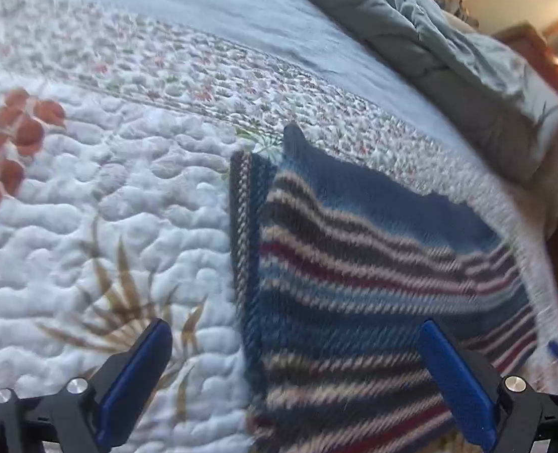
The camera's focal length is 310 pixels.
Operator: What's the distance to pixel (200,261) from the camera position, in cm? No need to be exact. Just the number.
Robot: 18
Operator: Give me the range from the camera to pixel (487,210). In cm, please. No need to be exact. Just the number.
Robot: 54
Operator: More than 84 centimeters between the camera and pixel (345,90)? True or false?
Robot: False.
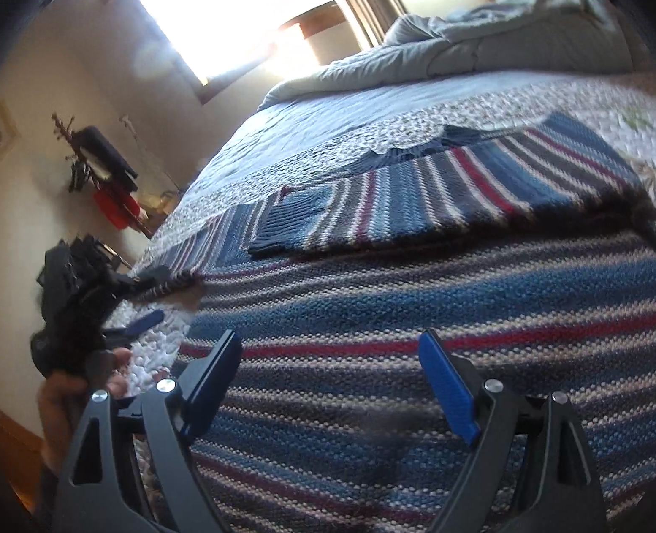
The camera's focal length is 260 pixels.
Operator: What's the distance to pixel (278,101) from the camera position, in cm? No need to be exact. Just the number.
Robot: 116
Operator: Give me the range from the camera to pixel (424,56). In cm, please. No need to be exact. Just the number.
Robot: 52
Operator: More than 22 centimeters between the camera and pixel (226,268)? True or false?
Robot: True.
